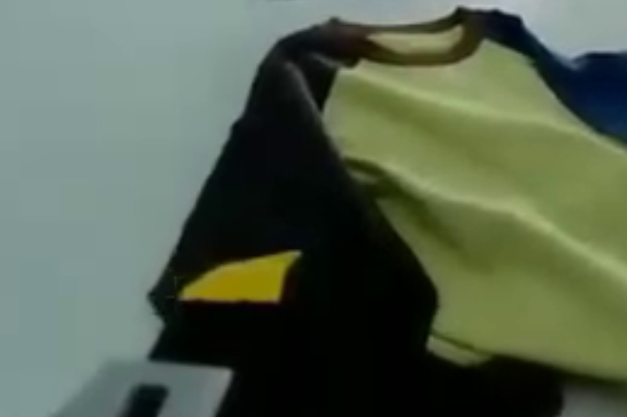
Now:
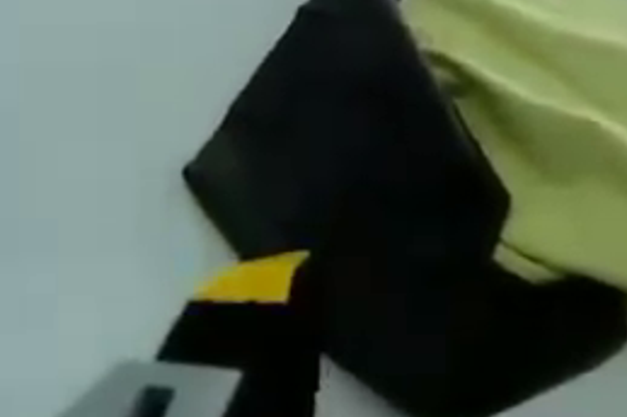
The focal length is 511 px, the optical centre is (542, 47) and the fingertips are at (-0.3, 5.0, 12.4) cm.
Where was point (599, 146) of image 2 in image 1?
[517, 235]
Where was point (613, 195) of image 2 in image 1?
[535, 279]
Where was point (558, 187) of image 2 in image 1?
[481, 277]
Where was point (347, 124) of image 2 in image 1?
[285, 237]
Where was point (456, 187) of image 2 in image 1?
[386, 284]
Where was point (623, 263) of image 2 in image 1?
[550, 341]
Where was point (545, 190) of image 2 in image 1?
[470, 280]
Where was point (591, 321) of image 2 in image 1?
[530, 391]
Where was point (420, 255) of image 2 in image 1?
[362, 349]
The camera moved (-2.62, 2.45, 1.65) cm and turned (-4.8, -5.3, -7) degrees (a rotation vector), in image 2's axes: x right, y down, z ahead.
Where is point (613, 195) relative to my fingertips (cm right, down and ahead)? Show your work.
Match in image 1: (535, 279)
Lens distortion: too large to triangulate
Depth by eye ~ 20.4 cm
Right of the camera ~ 2.9 cm
Down from the camera ~ 6.1 cm
Offset = (right, down, depth) - fingertips = (2.9, 6.1, 20.4) - (-0.3, 5.0, 12.4) = (3.2, 1.1, 8.0) cm
Between the fingers? no
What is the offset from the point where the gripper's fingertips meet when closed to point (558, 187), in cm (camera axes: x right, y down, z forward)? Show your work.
Match in image 1: (481, 277)
Lens distortion: too large to triangulate
Depth by eye ~ 21.1 cm
Right of the camera ~ 0.6 cm
Down from the camera ~ 6.0 cm
Offset = (right, down, depth) - fingertips = (0.6, 6.0, 21.1) - (-0.3, 5.0, 12.4) = (0.9, 1.0, 8.7) cm
Between the fingers? no
